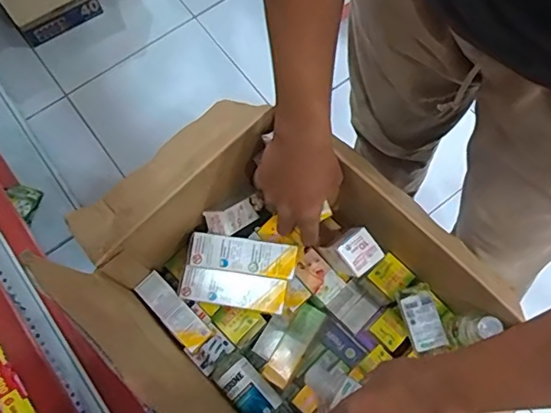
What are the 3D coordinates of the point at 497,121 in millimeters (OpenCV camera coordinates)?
(217, -82, 493)

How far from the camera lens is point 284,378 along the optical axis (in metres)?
0.60

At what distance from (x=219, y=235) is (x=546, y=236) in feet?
1.25

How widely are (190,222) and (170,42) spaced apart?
938 millimetres

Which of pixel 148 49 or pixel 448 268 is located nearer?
pixel 448 268

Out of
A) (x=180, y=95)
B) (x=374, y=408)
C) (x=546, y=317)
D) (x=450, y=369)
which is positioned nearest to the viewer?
(x=546, y=317)

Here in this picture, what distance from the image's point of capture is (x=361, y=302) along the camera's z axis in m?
0.64

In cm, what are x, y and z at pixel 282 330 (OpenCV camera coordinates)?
(0.8, 15.3, 62.7)

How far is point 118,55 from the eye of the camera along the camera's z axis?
54.18 inches

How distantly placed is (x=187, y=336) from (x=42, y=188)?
70.1 centimetres

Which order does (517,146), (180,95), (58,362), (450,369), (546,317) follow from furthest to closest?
(180,95) > (58,362) > (517,146) > (450,369) > (546,317)

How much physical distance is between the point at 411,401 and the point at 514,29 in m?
0.30

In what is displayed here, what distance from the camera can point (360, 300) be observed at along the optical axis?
641mm

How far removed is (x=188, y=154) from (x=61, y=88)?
3.073ft

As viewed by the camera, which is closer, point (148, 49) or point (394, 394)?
point (394, 394)

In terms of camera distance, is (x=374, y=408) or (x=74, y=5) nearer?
(x=374, y=408)

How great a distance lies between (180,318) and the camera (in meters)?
0.58

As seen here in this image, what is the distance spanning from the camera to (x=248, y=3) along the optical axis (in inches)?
54.48

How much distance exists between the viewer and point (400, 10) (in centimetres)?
48.1

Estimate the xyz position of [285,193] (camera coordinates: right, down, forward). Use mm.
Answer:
(10, -12, 491)

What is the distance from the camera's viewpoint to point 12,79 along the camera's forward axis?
1.27 meters

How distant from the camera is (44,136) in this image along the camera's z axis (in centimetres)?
122.7

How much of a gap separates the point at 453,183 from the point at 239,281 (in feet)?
2.72
